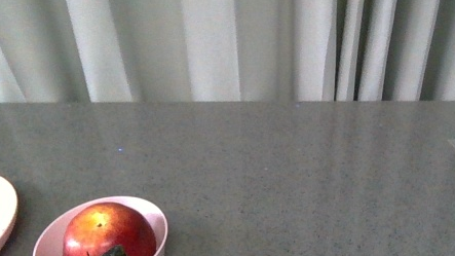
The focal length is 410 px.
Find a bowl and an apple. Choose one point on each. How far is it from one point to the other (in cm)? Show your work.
Bowl: at (47, 253), depth ≈ 37.7 cm
Apple: at (104, 226), depth ≈ 34.3 cm
Gap across the image ≈ 7.3 cm
Depth gap = 37.7 - 34.3 = 3.4 cm
Distance = √(gap across the image² + depth gap²) = √(7.3² + 3.4²) = 8.1 cm
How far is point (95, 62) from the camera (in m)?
0.69
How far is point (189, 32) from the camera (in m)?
0.66
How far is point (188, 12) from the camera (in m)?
0.64
